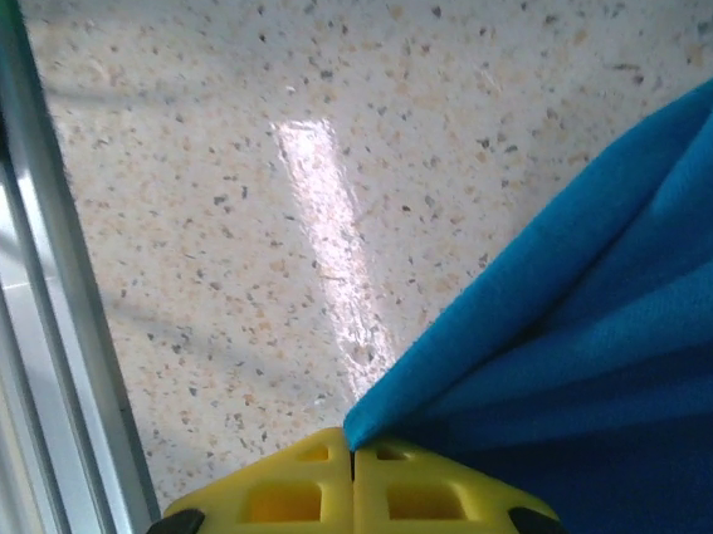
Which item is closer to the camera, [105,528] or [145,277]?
[145,277]

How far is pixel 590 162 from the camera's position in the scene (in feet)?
0.397

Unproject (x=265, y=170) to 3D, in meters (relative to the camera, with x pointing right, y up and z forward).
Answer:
(-0.029, 0.031, 0.156)

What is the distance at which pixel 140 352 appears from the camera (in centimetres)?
18.6

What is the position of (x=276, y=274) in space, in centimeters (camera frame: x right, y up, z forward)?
(-2.6, -0.2, 15.9)

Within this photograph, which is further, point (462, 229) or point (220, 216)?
point (220, 216)

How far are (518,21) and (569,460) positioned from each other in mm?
108

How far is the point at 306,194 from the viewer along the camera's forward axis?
0.151m

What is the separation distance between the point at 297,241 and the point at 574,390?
88mm

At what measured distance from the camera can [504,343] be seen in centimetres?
11.4

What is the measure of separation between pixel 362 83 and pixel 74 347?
0.157m

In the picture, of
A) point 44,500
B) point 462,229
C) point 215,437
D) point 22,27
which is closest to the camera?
point 462,229

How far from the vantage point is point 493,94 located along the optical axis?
128mm

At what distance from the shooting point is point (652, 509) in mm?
115

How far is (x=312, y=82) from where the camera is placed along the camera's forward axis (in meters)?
0.147

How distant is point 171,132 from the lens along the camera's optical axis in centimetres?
16.9

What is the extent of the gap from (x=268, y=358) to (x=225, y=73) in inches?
3.71

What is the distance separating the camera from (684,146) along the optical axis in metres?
0.106

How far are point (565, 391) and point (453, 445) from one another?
0.093 ft

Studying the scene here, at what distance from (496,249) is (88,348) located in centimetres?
16.5

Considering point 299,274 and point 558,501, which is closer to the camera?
point 558,501

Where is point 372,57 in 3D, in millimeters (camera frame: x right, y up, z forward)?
(5, 59, 139)

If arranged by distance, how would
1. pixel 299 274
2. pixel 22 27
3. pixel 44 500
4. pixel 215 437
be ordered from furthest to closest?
pixel 44 500
pixel 22 27
pixel 215 437
pixel 299 274
